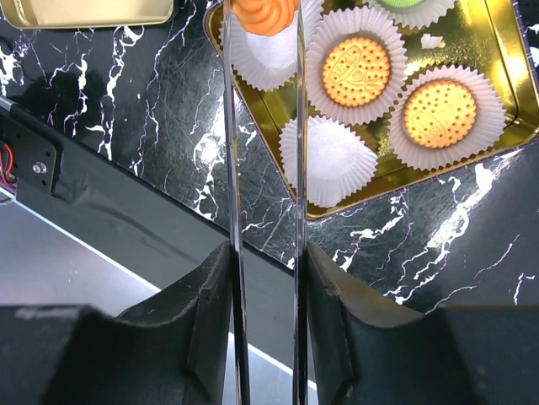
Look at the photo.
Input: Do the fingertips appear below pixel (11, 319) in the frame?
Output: No
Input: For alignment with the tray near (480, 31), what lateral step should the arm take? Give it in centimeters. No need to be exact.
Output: 14cm right
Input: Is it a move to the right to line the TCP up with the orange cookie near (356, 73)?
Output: Yes
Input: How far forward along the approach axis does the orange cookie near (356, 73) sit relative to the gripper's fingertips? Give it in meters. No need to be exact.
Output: Approximately 0.15m
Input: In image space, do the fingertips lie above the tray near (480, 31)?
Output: No
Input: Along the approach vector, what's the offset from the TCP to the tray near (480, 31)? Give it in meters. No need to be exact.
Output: Approximately 0.15m
